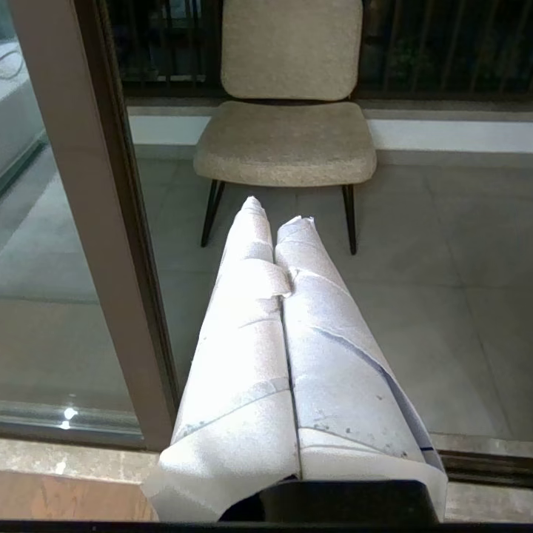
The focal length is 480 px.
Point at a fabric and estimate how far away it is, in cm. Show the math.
Pixel: (268, 145)
Opposite edges: (198, 143), (373, 144)
Size in the image = sqrt((373 - 198)**2 + (144 - 143)**2) = 175 px
Real size ~ 63.1 cm
Depth = focal length * real size / size in the image = 480 * 63.1 / 175 = 173.1 cm
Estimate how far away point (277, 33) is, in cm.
189.4
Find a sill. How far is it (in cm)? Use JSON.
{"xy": [383, 109], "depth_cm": 219.8}
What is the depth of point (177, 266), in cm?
191.9
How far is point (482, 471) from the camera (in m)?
1.216
